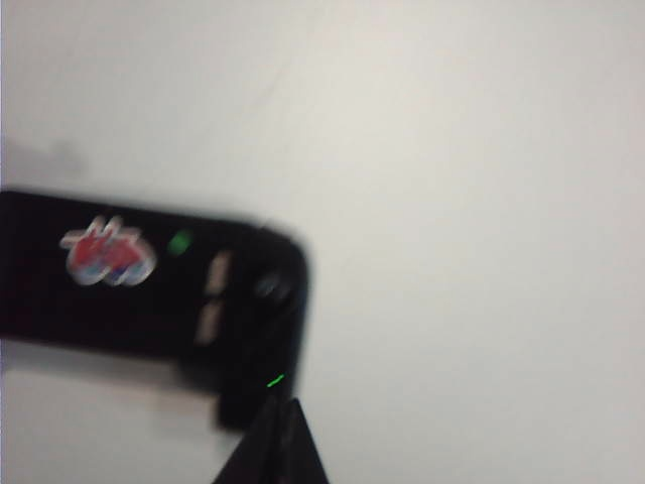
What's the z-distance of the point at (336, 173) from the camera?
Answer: roughly 28.0cm
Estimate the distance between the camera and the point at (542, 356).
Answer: roughly 27.0cm
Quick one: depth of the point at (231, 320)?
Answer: roughly 23.6cm
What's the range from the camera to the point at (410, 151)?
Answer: roughly 28.0cm
